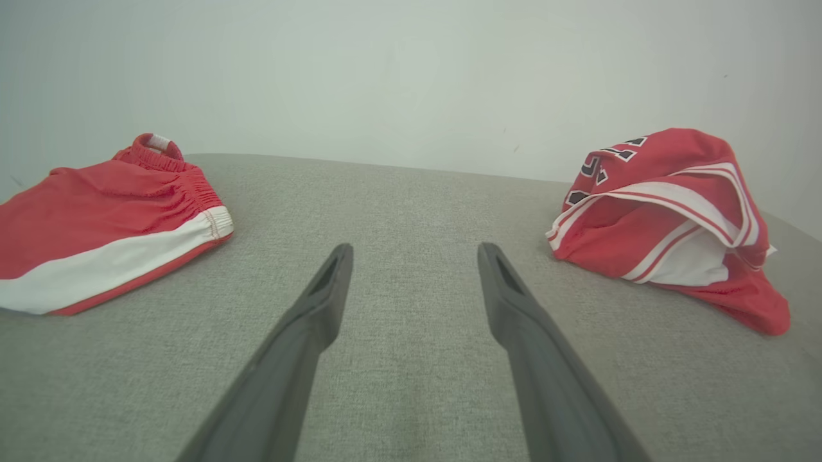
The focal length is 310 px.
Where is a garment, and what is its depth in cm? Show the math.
Location: (660, 225)
Opposite edges: (665, 287), (719, 138)
Apparent size = √((719 − 665)² + (287 − 138)²) = 158 px
Actual size ≈ 12.9 cm
Depth = focal length × actual size / apparent size = 310 × 12.9 / 158 = 25.3 cm
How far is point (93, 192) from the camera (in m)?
0.254
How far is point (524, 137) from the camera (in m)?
0.625
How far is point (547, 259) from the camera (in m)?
0.288
